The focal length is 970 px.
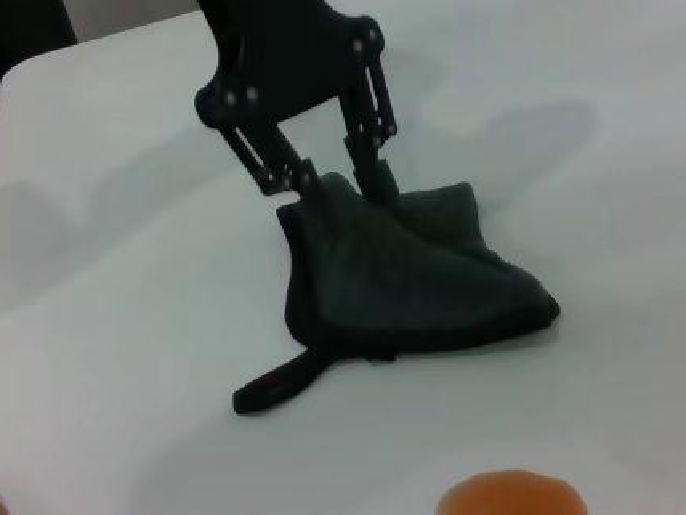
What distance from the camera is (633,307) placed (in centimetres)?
40.1

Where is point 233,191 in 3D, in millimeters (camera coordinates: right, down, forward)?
(-59, -35, 521)

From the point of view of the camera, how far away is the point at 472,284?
406 mm

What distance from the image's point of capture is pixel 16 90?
2.168 ft

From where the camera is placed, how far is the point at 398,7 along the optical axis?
662 mm

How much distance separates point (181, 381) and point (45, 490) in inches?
2.74

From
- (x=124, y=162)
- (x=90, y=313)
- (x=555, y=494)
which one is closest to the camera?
(x=555, y=494)

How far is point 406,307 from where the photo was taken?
40.6 centimetres

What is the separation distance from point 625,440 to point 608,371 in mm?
35

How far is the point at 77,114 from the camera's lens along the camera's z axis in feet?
2.033

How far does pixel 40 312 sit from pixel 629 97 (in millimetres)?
325

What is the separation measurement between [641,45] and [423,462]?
12.66 inches

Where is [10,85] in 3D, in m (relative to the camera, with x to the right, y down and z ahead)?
(-0.225, -0.116, 0.669)

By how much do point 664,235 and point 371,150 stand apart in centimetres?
13.6

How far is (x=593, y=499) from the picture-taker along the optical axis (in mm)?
331

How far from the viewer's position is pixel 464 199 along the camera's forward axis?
0.459 meters

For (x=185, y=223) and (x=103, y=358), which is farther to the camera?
(x=185, y=223)

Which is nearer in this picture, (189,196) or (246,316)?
(246,316)

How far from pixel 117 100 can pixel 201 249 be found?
0.609ft

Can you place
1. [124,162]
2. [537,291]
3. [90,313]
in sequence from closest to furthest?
[537,291] → [90,313] → [124,162]

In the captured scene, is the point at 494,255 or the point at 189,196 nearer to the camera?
the point at 494,255

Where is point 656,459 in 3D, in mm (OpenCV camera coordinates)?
(110, 71, 340)

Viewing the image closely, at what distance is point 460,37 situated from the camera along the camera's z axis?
0.613 metres
